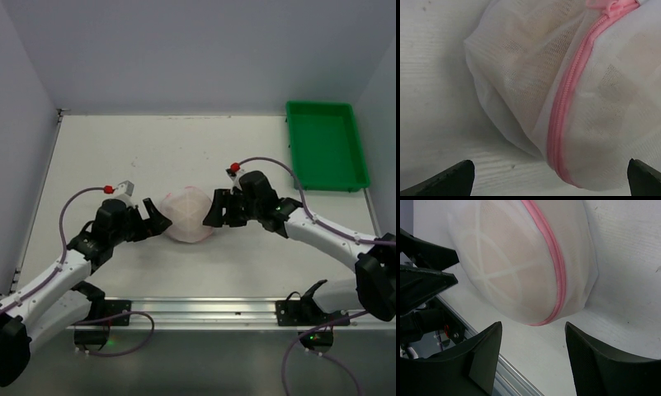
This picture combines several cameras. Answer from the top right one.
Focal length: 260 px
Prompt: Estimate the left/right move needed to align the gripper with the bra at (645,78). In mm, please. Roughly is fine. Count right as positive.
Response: +51

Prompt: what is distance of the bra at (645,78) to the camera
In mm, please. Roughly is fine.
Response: 144

